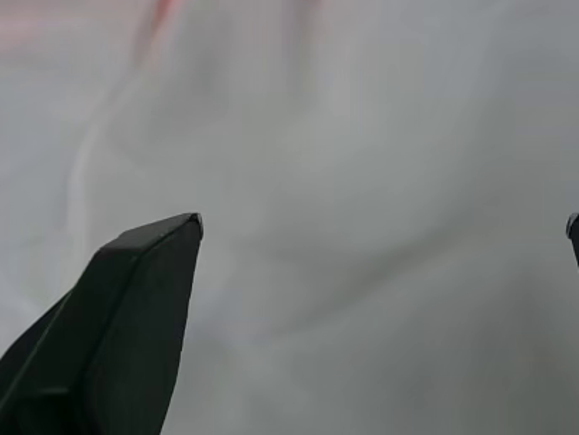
I'd like to know which is nearer the camera: point 485,290 or point 63,400.
That would be point 63,400.
Point 253,90 from point 430,125, distance?
Best guess: 5.4 cm.
Could you estimate how far point 430,125 is from the camera?
Approximately 15.6 cm.
